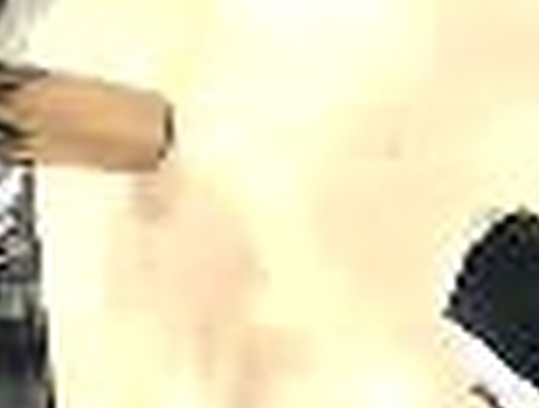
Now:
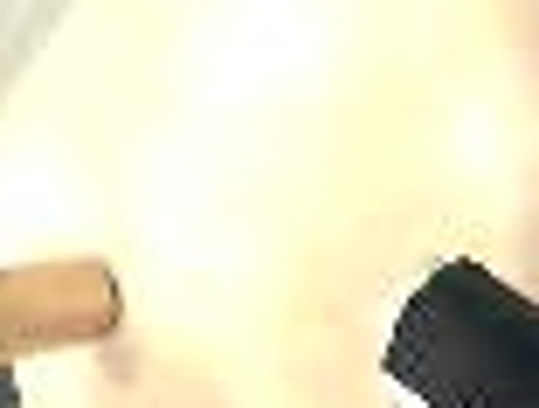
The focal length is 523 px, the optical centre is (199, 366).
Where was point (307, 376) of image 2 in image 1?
[347, 210]
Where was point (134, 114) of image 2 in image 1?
out of view
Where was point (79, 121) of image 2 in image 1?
out of view
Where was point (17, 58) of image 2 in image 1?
out of view
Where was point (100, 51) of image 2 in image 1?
out of view
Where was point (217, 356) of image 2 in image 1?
[259, 189]
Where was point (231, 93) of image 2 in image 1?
out of view
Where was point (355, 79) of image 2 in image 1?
out of view
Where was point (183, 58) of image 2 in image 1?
out of view
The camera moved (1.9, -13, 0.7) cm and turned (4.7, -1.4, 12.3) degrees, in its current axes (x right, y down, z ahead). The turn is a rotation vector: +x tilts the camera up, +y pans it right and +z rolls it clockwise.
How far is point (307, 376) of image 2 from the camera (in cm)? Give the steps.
Same point in image 1: (347, 210)
Lens distortion: too large to triangulate
Depth ≈ 42.4 cm
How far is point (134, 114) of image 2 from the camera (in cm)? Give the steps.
Same point in image 1: out of view, so can't triangulate
Depth ≈ 51.0 cm
